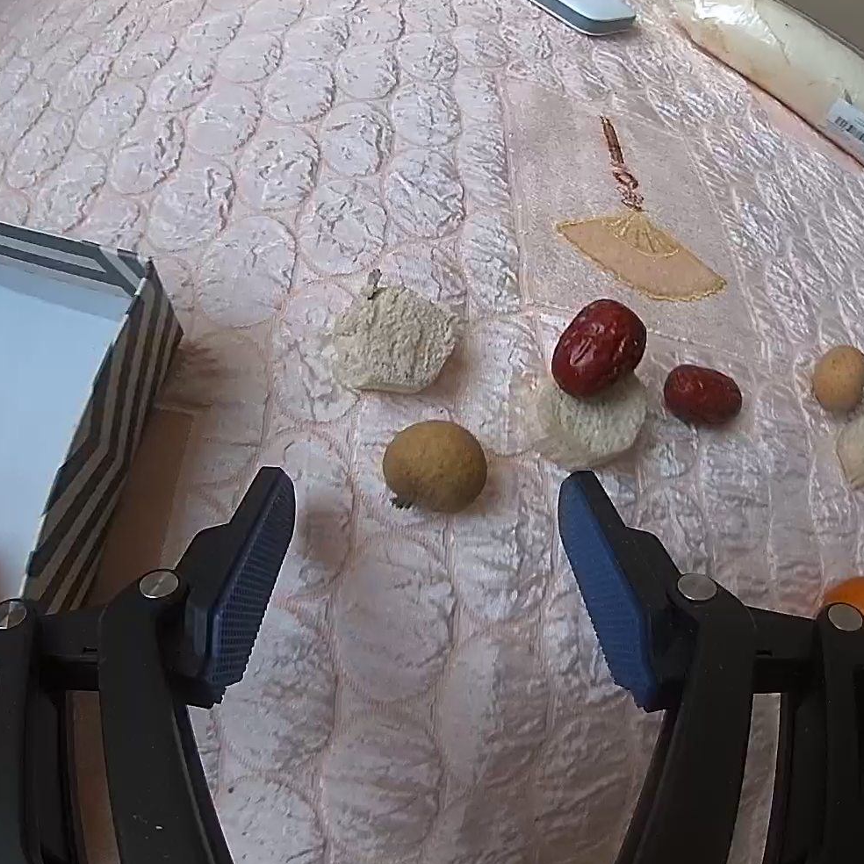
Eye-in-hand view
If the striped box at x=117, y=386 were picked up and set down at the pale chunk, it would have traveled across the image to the right.
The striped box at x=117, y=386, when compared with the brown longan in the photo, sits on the left.
